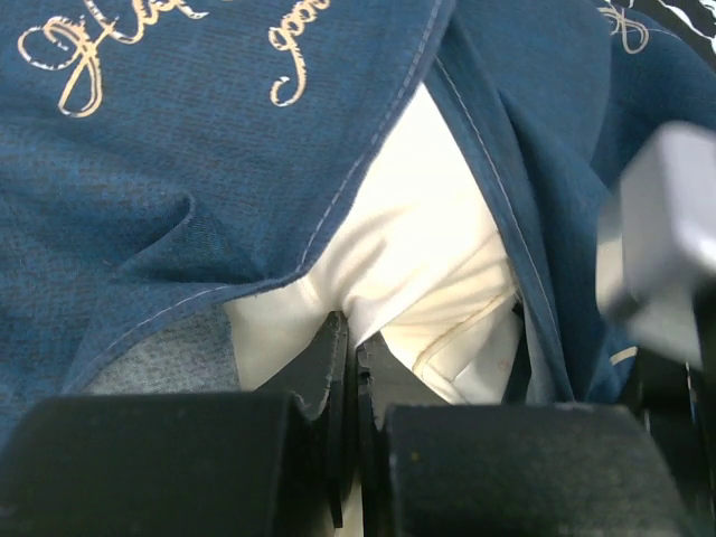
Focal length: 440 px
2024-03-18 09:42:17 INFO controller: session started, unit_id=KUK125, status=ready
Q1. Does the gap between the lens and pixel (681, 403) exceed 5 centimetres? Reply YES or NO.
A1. YES

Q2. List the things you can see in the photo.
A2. There is a dark blue cloth with pale lettering, some white fabric, a dark two-fingered gripper, and a blurry grey and black object at the right.

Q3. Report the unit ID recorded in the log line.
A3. The unit ID is KUK125.

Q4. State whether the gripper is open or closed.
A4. Closed, pinching white fabric

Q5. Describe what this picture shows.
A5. A dark gripper is pinching white fabric that shows through an opening in a dark blue cloth decorated with pale, script-like lettering.

